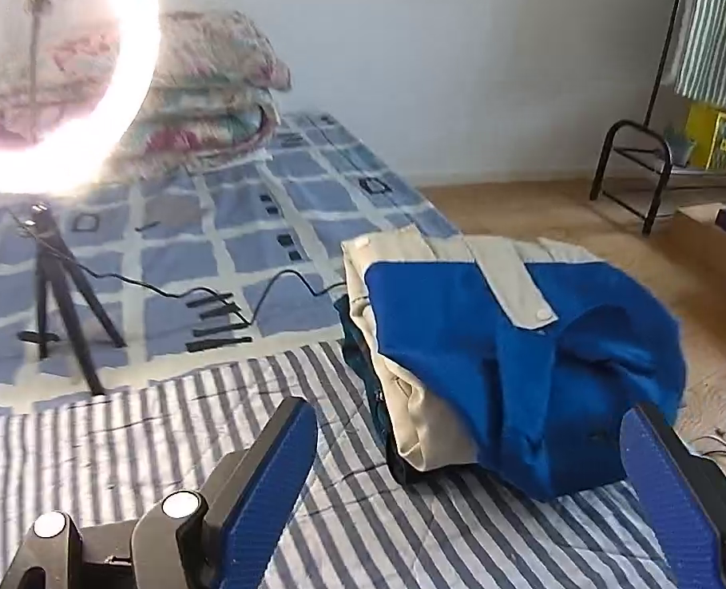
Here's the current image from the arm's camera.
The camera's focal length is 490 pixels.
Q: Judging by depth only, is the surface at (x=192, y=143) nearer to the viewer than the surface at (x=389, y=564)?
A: no
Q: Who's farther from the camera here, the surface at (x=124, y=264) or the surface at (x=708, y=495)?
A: surface at (x=124, y=264)
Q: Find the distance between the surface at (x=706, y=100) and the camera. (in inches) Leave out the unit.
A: 61.5
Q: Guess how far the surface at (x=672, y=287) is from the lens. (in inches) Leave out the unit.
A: 52.4
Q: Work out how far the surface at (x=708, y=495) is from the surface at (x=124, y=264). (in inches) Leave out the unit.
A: 30.6
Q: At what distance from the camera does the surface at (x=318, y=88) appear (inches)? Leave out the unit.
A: 58.5
